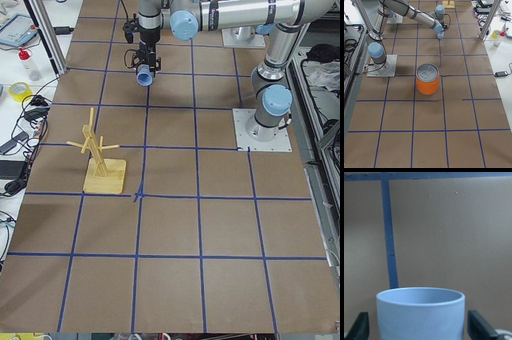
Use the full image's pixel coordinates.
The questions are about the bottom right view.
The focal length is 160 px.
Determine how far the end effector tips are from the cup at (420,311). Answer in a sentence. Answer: From the end effector fingertips to the cup at (420,311) it is 26 mm.
